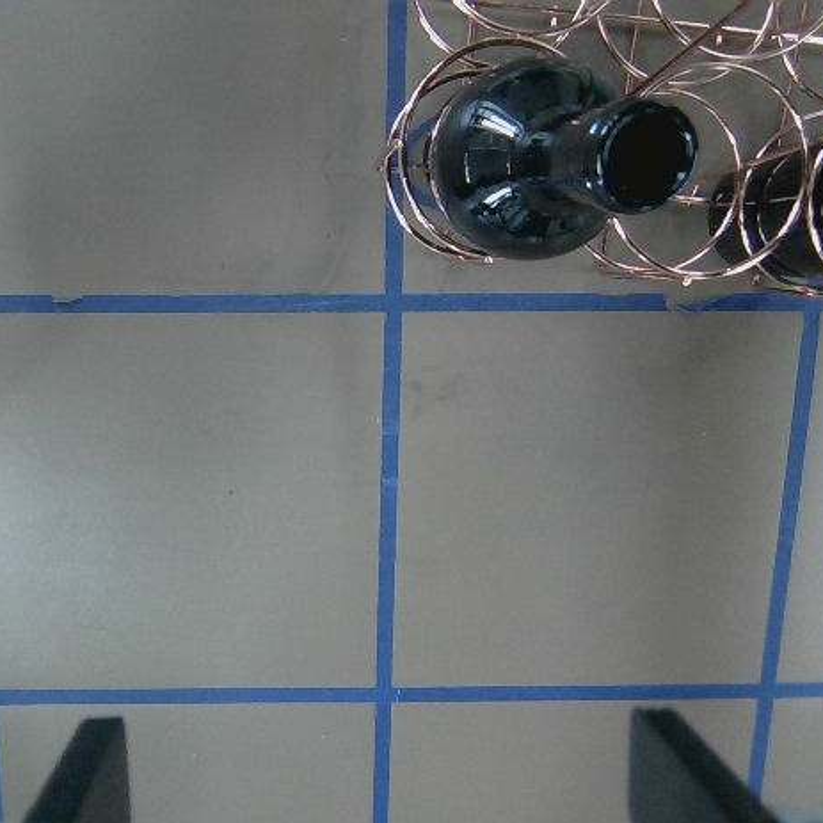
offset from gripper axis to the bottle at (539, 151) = 5.8 cm to the right; 13.5 cm up.
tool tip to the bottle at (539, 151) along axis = 10.7 cm.
